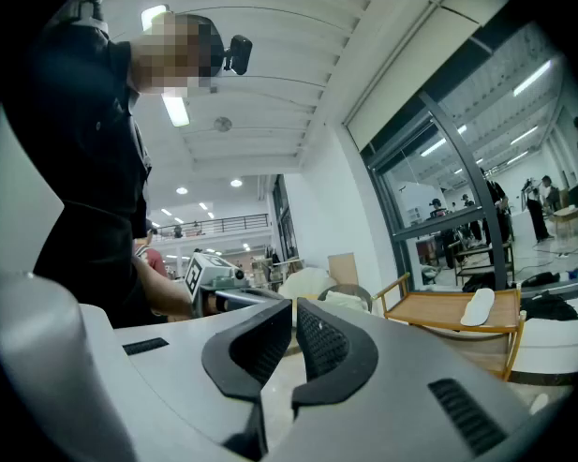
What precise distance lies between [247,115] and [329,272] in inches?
97.17

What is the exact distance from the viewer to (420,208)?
1012 millimetres

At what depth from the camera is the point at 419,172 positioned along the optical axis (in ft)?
3.142

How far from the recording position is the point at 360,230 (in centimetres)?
132.9

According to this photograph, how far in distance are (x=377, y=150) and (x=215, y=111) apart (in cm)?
193.4

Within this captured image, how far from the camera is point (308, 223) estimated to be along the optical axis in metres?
2.556

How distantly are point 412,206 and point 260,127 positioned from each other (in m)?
2.138

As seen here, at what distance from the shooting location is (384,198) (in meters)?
1.266

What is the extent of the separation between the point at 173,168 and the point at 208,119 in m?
1.107

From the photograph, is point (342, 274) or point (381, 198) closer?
point (381, 198)

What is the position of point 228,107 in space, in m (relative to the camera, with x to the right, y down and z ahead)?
(-0.751, -1.507, 1.323)

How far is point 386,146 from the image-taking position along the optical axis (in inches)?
42.67

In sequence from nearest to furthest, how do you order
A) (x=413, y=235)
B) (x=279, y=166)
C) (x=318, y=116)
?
(x=413, y=235), (x=318, y=116), (x=279, y=166)

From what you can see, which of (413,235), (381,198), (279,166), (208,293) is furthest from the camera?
(279,166)

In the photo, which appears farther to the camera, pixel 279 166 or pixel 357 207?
pixel 279 166

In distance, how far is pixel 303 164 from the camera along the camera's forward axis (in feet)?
7.800

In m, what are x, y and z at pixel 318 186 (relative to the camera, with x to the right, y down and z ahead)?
(0.440, -0.651, 2.000)

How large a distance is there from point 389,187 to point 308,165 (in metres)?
1.347

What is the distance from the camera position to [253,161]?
7.567 ft

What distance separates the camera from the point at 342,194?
1.524 m

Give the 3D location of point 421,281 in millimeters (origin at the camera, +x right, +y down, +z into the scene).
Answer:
(1521, 586, 1206)

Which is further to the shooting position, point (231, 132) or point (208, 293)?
point (231, 132)

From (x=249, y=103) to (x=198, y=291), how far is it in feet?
6.696
